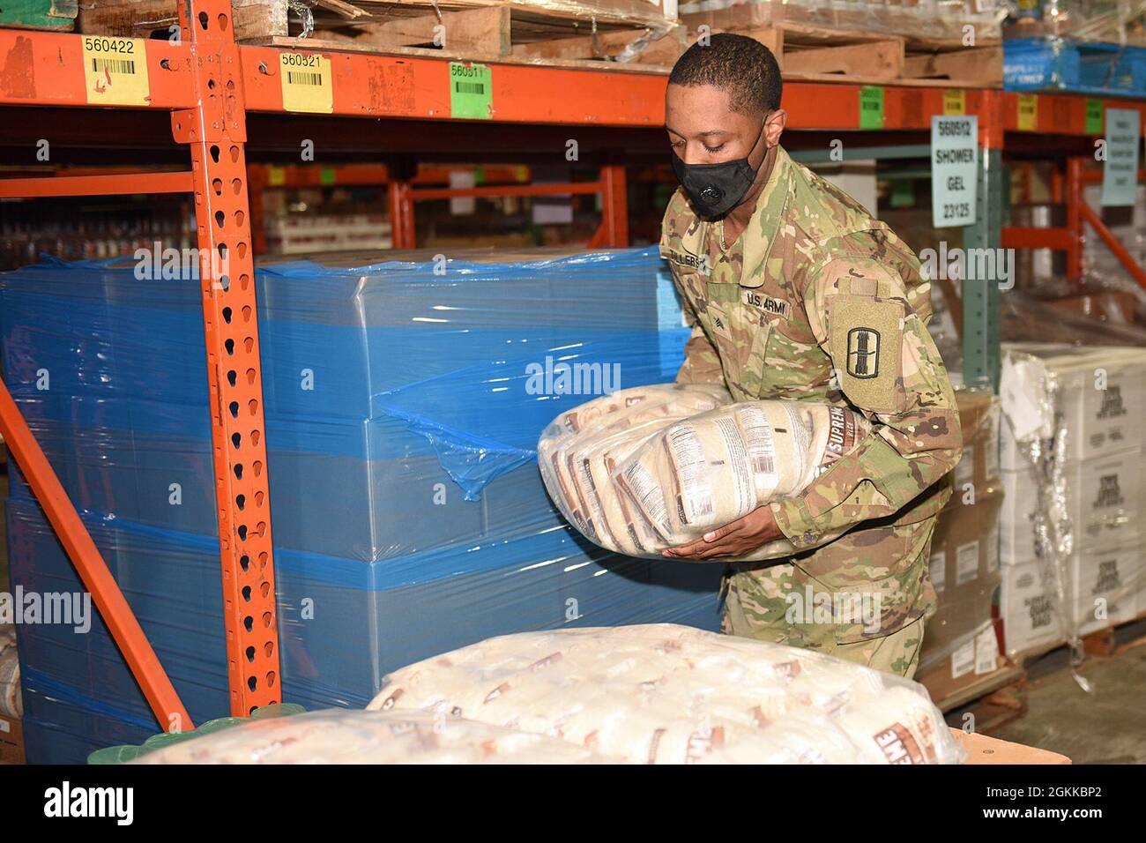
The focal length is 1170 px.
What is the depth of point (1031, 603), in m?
4.64
